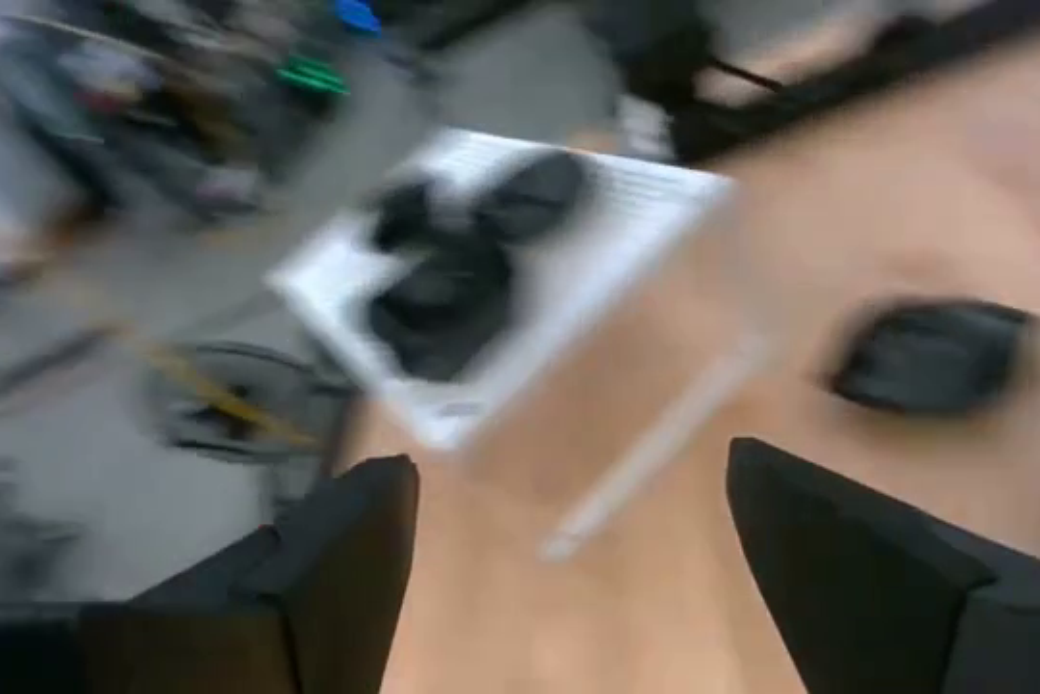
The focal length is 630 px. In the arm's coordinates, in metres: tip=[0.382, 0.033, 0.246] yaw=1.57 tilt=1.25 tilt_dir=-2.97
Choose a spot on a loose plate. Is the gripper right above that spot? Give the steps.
Loose plate: at (938, 355)
Going straight down, the gripper lands: below the picture
Error right in the picture: about 0.139 m
Error up in the picture: about 0.185 m
Picture right, in the arm's axes = (cos(yaw), sin(yaw)) = (cos(1.57), sin(1.57)) = (0.001, 1.000)
Picture up, in the arm's axes = (-sin(yaw), cos(yaw)) = (-1.000, 0.001)
Move = error right * picture right + error up * picture up = 0.139 * (0.001, 1.000) + 0.185 * (-1.000, 0.001) = (-0.185, 0.139) m
Target = tip + move = (0.382, 0.033) + (-0.185, 0.139) = (0.197, 0.172) m
Distance to move = sqrt((-0.185)^2 + 0.139^2) = 0.231 m
Lined up (within 0.02 m)? 0.231 >= 0.02, so no
